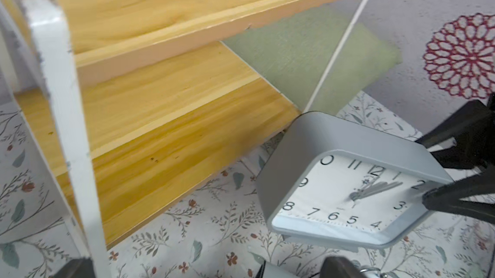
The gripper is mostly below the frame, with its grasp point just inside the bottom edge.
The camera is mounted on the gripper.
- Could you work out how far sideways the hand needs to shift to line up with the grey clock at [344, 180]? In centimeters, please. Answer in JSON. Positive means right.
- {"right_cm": 10.3}
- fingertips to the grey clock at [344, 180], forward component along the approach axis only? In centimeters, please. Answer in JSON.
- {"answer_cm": 12.0}
